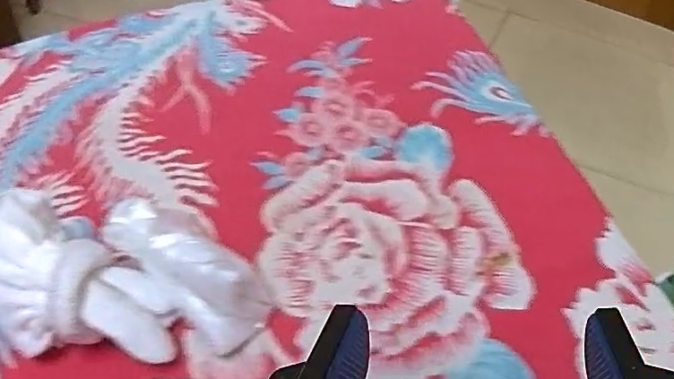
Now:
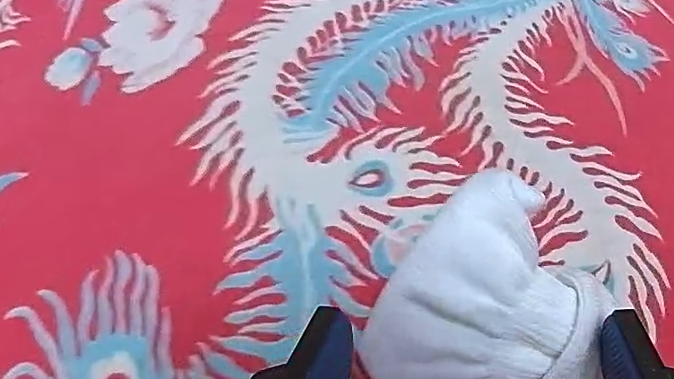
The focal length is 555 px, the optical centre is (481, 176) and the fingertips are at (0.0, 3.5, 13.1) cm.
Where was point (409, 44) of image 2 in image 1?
[65, 114]
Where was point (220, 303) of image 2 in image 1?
out of view
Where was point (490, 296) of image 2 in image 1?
[13, 264]
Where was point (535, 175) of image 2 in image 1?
[128, 183]
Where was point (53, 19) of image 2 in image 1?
out of view
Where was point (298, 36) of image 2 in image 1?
[1, 129]
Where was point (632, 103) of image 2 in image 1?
[220, 107]
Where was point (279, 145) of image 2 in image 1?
out of view
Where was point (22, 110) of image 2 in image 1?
out of view
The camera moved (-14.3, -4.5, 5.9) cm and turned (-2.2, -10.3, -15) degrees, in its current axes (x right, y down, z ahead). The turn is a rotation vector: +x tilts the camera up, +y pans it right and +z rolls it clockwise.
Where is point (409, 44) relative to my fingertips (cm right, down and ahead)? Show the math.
Same point in image 1: (65, 114)
Lens distortion: too large to triangulate
Depth by eye ≈ 23.1 cm
Right of the camera ≈ -3.1 cm
Down from the camera ≈ -5.7 cm
From the fingertips = (right, down, depth) − fingertips = (-3.1, -5.7, 23.1) − (0.0, 3.5, 13.1) = (-3.1, -9.2, 10.0) cm
Between the fingers? no
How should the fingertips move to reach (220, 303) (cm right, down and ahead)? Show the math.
Same point in image 1: out of view, so can't triangulate
Depth by eye ≈ 14.8 cm
Right of the camera ≈ -7.7 cm
Down from the camera ≈ 3.7 cm
From the fingertips = (right, down, depth) − fingertips = (-7.7, 3.7, 14.8) − (0.0, 3.5, 13.1) = (-7.7, 0.2, 1.7) cm
Between the fingers? no
